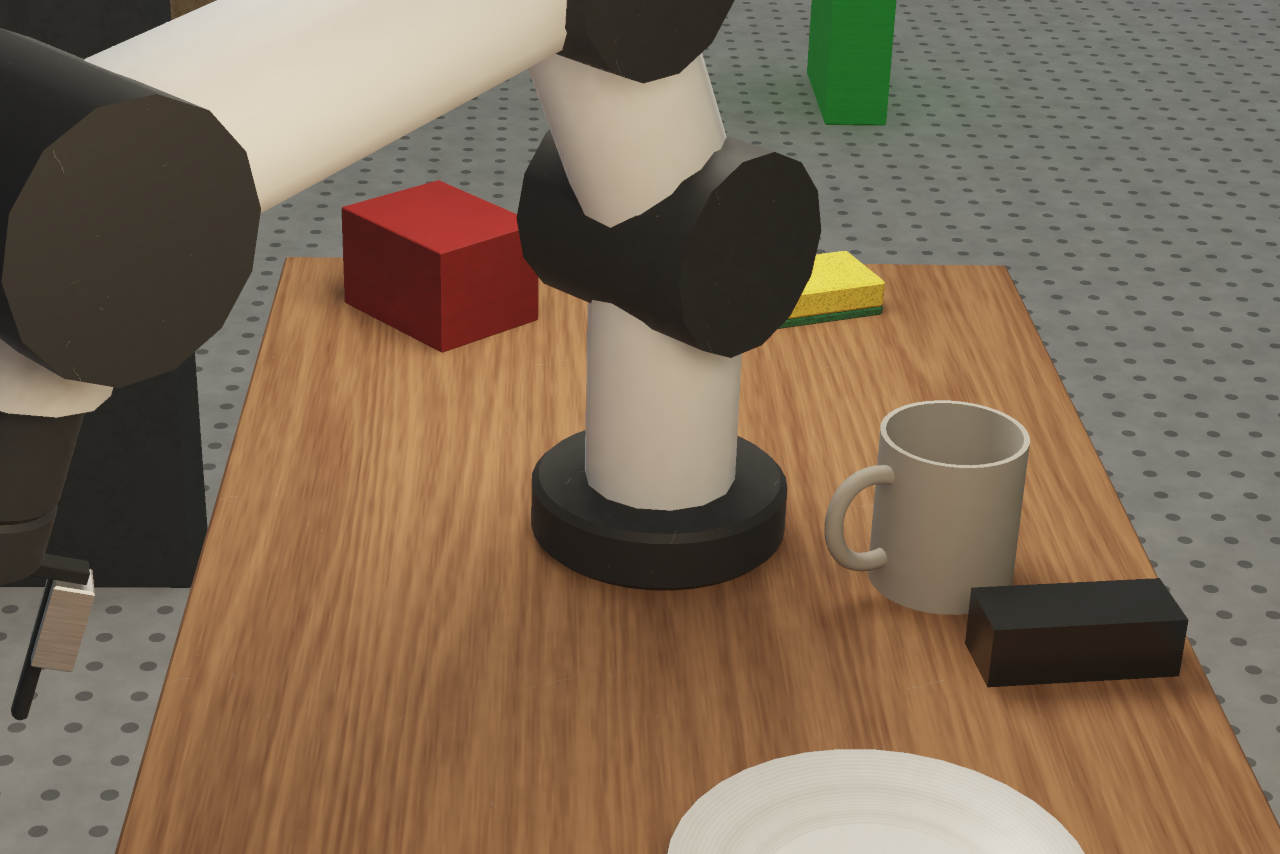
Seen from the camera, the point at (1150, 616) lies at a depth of 1085 millimetres.
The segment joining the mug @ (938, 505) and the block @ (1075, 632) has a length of 97 millimetres.
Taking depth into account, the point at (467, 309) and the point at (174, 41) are 603 millimetres apart.
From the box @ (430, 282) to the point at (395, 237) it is 42 millimetres.
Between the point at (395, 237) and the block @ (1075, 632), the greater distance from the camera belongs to the point at (395, 237).
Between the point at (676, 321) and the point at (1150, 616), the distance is 281 millimetres.
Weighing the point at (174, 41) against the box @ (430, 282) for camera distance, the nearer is the point at (174, 41).
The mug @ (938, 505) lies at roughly 1118 millimetres from the camera.
